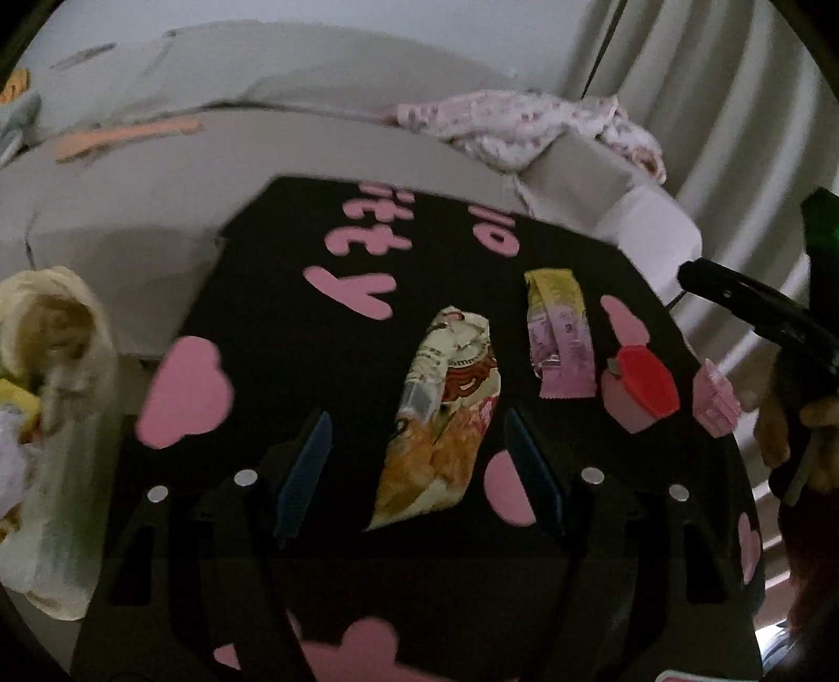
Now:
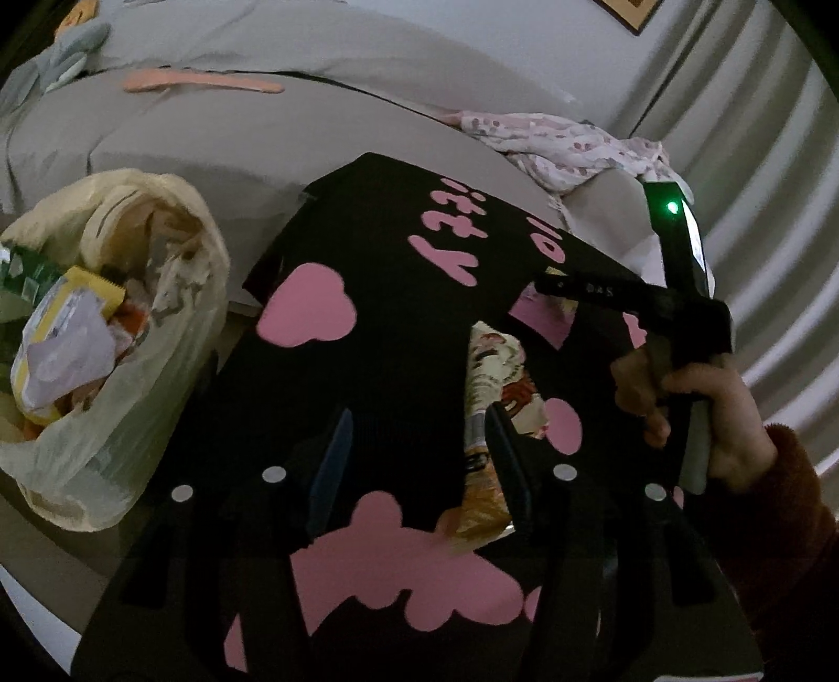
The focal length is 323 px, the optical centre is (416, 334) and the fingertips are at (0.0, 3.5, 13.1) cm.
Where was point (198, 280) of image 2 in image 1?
[76, 387]
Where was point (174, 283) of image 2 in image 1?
[54, 397]
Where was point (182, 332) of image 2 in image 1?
[67, 449]
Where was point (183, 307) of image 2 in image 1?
[64, 422]
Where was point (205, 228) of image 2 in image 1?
[92, 318]
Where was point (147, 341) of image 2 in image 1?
[43, 462]
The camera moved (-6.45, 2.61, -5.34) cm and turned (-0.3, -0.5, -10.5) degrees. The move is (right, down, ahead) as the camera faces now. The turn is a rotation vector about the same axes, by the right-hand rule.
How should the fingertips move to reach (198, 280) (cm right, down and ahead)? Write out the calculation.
In image 1: (76, 387)
Lens distortion: too large to triangulate
Estimated depth ~ 16.0 cm
Right of the camera ~ -13.1 cm
Down from the camera ~ -3.2 cm
Offset = (right, down, depth) - fingertips = (-13.1, -3.2, 16.0) - (0.0, 3.5, 13.1) = (-13.1, -6.7, 2.9) cm
If I closed now, would that point be between the fingertips? no
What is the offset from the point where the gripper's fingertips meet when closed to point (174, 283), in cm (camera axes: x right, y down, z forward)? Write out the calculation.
In image 1: (54, 397)
Lens distortion: too large to triangulate
Estimated depth ~ 14.1 cm
Right of the camera ~ -13.5 cm
Down from the camera ~ -2.9 cm
Offset = (right, down, depth) - fingertips = (-13.5, -2.9, 14.1) - (0.0, 3.5, 13.1) = (-13.5, -6.4, 1.0) cm
If I closed now, would that point be between the fingertips? no
